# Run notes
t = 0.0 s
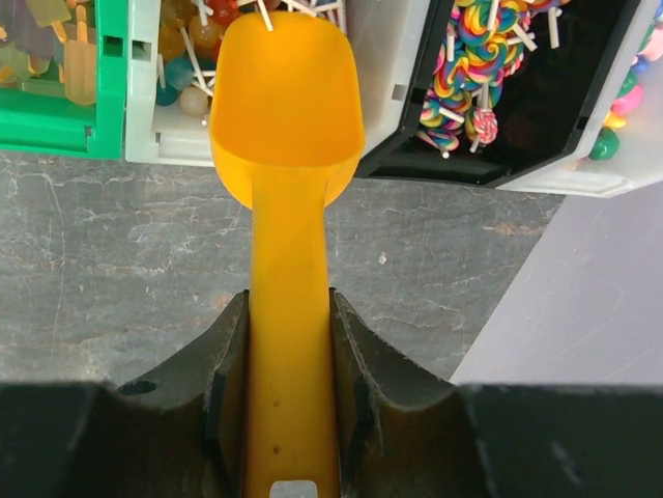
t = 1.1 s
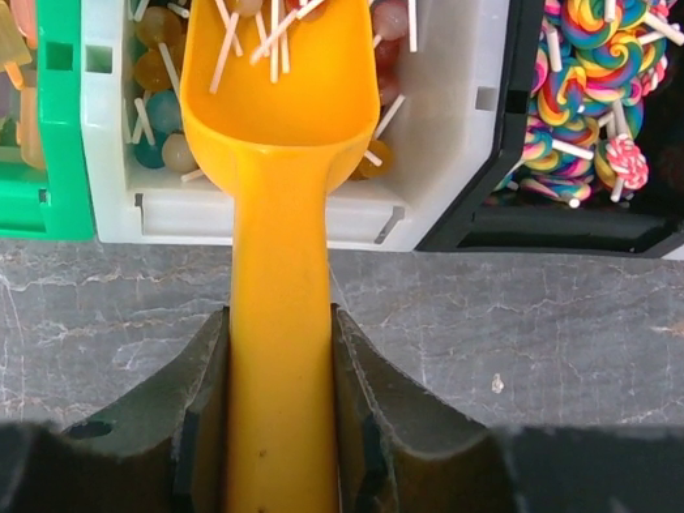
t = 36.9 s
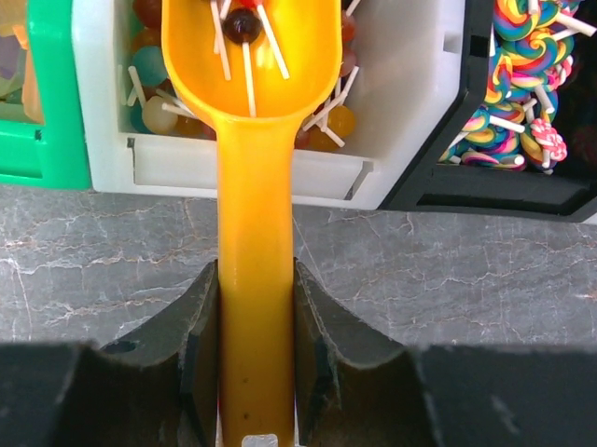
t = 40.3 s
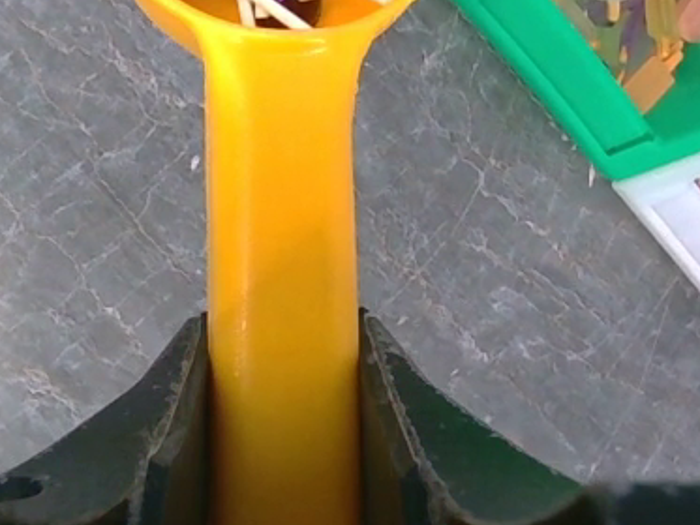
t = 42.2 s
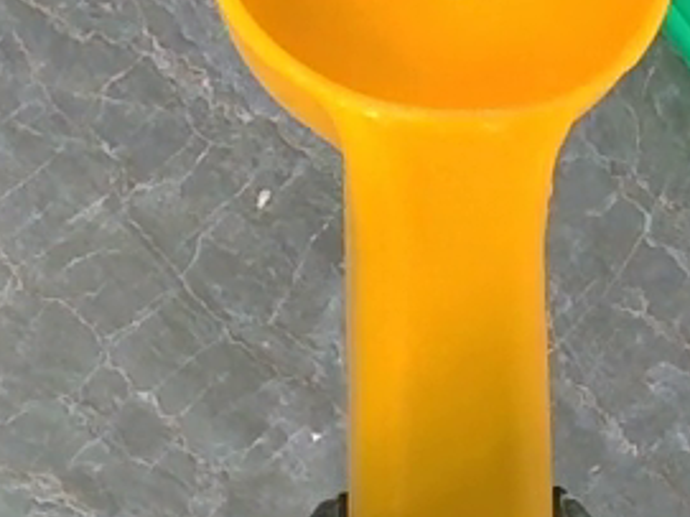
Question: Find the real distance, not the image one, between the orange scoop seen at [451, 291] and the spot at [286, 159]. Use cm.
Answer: approx. 21.0 centimeters

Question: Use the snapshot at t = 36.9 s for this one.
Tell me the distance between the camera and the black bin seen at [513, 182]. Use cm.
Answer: approx. 19.5 centimeters

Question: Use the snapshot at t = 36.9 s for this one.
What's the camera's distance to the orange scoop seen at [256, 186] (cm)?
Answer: approx. 12.0 centimeters

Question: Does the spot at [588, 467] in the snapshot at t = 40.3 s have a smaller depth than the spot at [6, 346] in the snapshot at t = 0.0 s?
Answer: nope

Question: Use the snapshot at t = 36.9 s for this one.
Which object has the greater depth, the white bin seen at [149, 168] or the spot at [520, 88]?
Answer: the spot at [520, 88]

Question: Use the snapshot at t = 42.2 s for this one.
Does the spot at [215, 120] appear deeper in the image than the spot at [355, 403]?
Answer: yep

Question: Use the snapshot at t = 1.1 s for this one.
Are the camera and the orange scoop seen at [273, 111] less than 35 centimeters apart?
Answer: yep

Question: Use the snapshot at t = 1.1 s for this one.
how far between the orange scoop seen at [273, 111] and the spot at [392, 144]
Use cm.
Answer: approx. 7.3 centimeters

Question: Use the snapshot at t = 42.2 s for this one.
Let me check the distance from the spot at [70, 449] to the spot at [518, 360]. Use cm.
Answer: approx. 24.1 centimeters

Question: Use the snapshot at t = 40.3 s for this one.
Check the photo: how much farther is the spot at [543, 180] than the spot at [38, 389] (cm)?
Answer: approx. 5.7 centimeters

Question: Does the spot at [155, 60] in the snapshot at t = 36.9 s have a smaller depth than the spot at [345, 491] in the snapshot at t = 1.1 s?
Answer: nope

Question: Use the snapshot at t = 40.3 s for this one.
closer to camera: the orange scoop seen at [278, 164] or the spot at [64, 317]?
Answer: the orange scoop seen at [278, 164]

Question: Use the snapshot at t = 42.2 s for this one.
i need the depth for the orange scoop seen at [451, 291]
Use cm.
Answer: approx. 12.0 centimeters

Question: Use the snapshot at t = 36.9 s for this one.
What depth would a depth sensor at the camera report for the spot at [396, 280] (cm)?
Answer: approx. 22.6 centimeters

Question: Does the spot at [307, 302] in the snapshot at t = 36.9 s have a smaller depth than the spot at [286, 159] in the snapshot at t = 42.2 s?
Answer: yep

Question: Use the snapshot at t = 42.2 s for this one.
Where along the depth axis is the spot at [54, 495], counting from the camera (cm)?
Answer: approx. 33.7 centimeters

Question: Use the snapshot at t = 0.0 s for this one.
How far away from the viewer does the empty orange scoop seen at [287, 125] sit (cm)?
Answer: approx. 15.5 centimeters

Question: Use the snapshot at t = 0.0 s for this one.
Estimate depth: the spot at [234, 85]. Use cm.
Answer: approx. 15.8 centimeters

